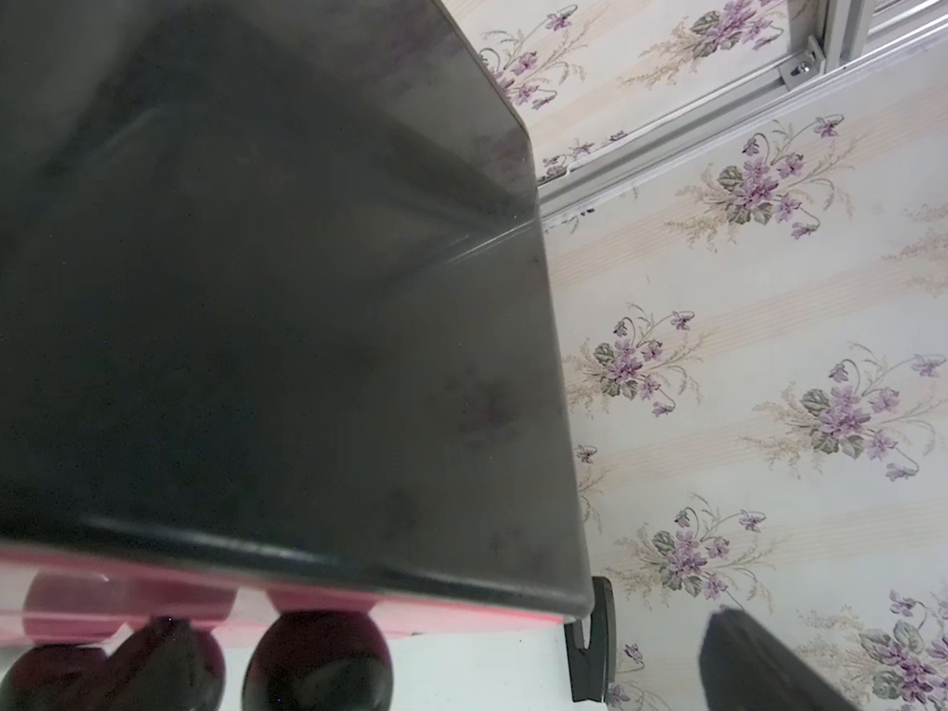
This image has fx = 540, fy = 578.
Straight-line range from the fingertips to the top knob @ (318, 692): 0.03 m.
